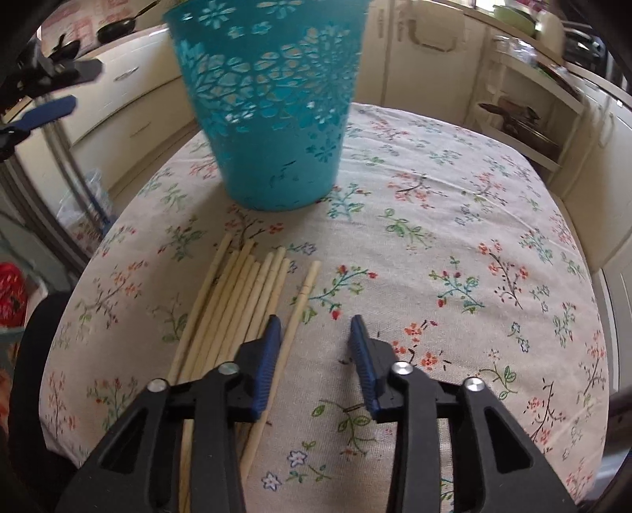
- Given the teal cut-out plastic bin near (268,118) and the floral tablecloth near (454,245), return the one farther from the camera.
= floral tablecloth
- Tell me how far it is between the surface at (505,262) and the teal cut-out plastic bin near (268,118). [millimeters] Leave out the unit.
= 196
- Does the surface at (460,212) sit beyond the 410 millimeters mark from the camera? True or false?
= false
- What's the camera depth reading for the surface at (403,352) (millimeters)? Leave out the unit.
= 118
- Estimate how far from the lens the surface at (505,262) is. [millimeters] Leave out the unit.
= 149
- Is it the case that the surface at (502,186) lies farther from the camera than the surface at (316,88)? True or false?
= true
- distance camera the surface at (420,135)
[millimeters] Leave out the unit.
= 258
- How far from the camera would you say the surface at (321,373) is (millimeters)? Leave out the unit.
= 113
